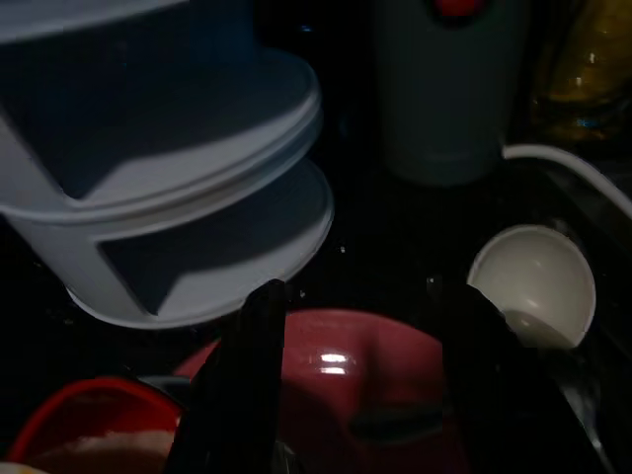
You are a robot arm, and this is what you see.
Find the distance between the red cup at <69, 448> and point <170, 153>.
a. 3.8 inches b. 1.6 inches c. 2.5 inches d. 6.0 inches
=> d
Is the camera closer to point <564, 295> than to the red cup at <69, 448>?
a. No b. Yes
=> a
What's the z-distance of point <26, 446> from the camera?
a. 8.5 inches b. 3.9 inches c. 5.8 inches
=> c
